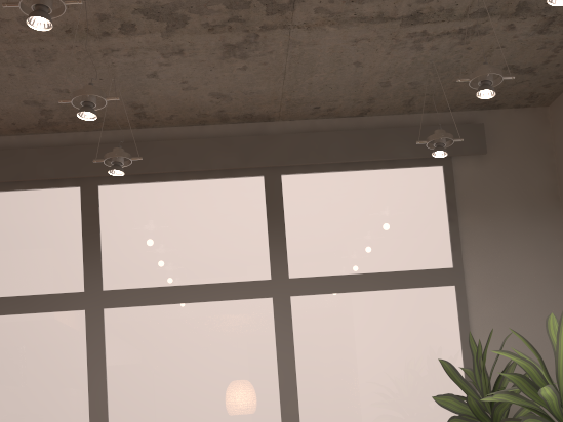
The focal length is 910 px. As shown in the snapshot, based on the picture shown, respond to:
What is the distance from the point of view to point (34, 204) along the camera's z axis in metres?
5.01

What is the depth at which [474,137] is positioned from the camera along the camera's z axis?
5163mm

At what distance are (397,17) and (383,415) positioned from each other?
2.13 m

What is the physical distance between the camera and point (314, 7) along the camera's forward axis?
3.77m

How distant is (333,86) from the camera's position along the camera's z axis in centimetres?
470

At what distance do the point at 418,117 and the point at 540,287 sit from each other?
1.18 meters

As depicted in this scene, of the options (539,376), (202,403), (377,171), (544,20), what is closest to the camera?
(539,376)

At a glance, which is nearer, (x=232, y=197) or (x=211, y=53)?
(x=211, y=53)

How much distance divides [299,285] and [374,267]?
0.43m

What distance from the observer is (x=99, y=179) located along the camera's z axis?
16.6 feet

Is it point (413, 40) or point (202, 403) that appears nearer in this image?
point (413, 40)

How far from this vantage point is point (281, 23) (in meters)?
3.90

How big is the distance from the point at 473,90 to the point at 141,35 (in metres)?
1.92

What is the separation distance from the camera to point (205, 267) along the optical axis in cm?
497

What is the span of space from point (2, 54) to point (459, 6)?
6.50 ft

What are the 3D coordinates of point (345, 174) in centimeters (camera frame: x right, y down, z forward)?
(36, -20, 512)

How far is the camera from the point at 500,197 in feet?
16.9

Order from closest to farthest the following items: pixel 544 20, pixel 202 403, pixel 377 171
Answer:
pixel 544 20 → pixel 202 403 → pixel 377 171

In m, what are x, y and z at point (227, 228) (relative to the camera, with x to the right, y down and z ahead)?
(-0.30, 0.10, 5.02)

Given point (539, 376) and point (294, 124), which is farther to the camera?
point (294, 124)

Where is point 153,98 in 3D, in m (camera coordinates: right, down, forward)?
(-0.66, -0.57, 4.68)

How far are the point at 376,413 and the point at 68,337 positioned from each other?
5.63ft

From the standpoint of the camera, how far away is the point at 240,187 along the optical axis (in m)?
5.08
